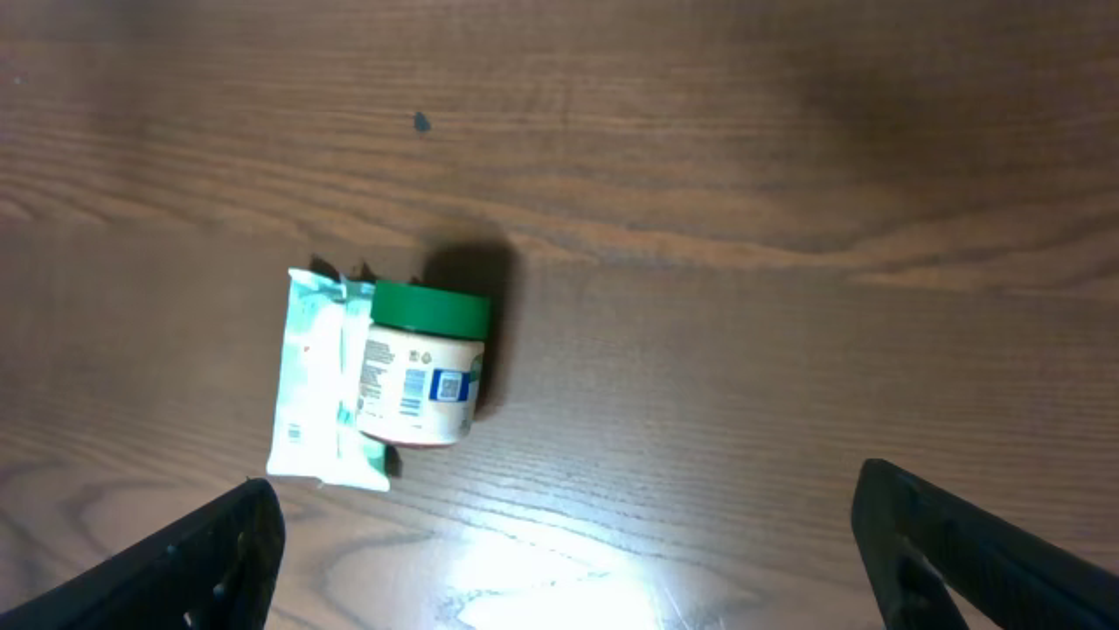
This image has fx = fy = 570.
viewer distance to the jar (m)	0.29
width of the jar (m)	0.06
